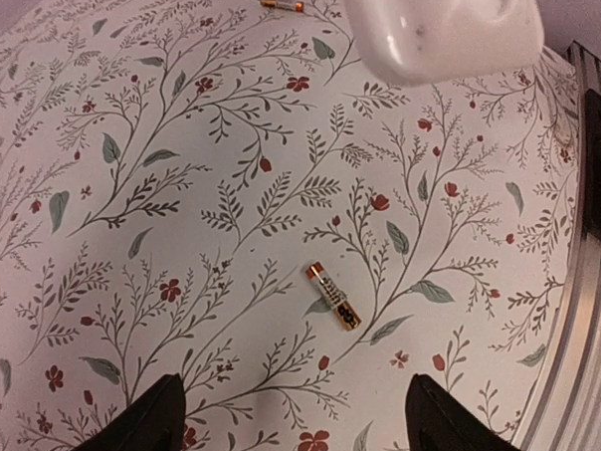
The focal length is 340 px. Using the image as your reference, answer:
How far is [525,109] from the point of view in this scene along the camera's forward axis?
0.261m

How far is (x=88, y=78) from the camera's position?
0.254 metres

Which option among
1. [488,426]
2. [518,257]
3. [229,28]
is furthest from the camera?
[229,28]

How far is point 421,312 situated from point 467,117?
0.543 feet

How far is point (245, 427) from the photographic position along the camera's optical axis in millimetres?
166

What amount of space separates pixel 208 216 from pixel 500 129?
0.803 feet

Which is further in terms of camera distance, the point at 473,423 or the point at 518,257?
the point at 518,257

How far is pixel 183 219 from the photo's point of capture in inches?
8.21

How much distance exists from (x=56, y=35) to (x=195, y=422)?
1.388 ft

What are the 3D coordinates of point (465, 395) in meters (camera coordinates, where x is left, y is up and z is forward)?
(-0.102, -0.105, 0.175)

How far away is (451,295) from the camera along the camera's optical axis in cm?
19.7

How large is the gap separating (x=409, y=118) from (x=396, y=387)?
19.1 centimetres

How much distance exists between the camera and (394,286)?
0.651ft

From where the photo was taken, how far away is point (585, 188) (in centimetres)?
23.2

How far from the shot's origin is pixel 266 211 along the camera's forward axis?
0.698 feet

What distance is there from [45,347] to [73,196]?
0.363 feet

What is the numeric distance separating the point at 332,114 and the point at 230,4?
0.595 feet

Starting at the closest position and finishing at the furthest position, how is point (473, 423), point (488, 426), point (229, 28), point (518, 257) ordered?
point (473, 423) < point (488, 426) < point (518, 257) < point (229, 28)

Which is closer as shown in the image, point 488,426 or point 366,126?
point 488,426

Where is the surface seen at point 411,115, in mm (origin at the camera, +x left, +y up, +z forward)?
(-87, 85, 246)

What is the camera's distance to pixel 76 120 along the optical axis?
0.236 meters

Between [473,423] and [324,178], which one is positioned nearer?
[473,423]

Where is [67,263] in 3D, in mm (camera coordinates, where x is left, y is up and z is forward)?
(159, -26, 194)
